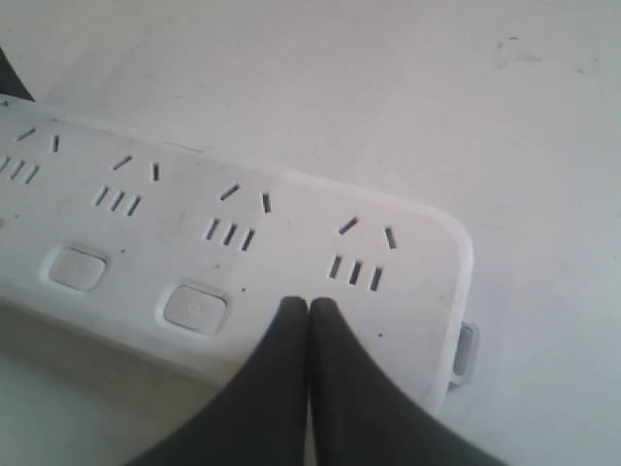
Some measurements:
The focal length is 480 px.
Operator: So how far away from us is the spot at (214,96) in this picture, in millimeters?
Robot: ~219 millimeters
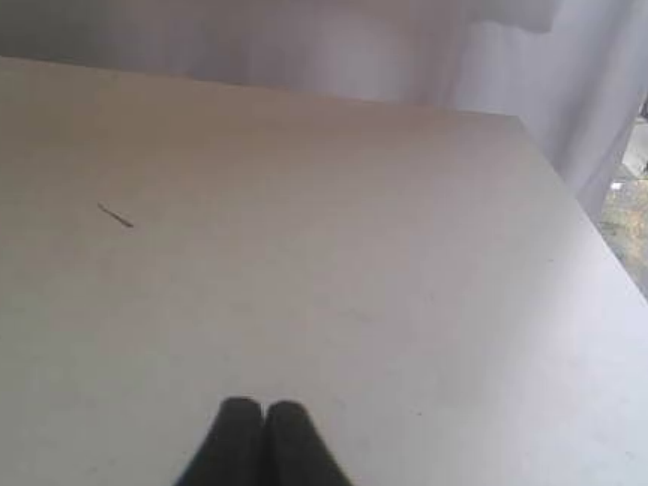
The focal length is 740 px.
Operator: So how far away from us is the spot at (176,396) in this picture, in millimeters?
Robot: ~346 millimeters
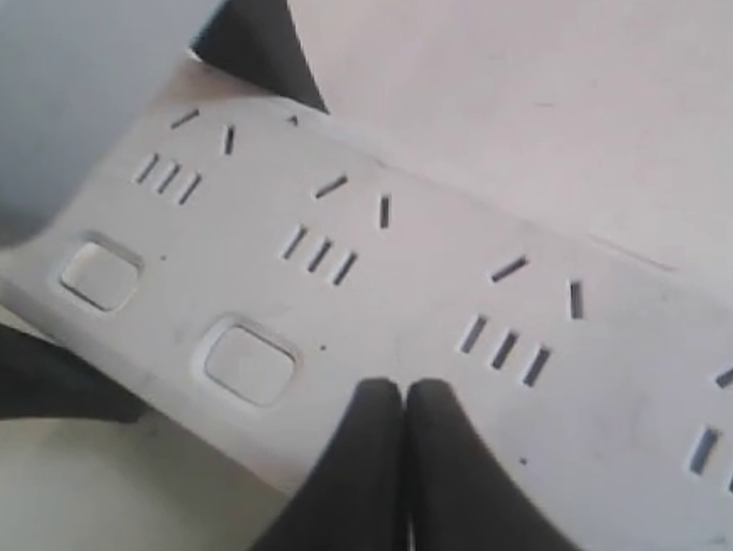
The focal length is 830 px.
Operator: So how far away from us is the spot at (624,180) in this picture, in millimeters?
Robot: ~185 millimeters
